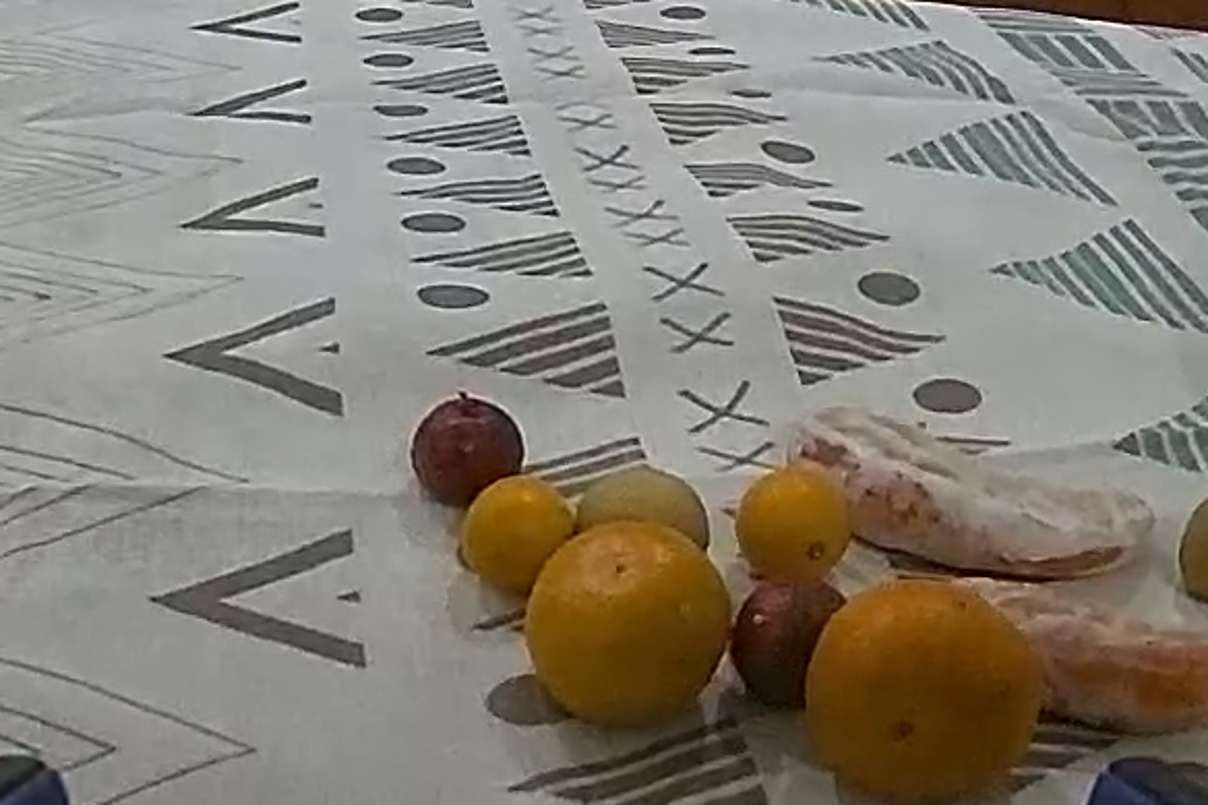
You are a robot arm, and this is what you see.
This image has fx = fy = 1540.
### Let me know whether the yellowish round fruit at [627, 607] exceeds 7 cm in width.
No.

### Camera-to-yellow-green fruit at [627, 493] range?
32.3 cm.

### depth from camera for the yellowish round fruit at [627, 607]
28.2 cm.

